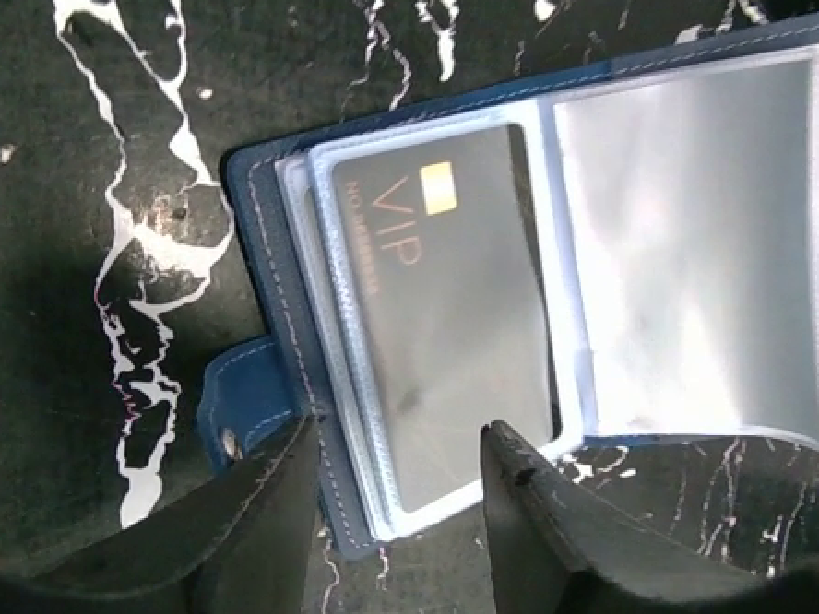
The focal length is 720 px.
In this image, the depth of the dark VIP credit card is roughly 166 mm.
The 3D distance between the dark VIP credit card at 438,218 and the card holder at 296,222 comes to 34 mm.
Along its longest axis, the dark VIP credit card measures 82 mm.
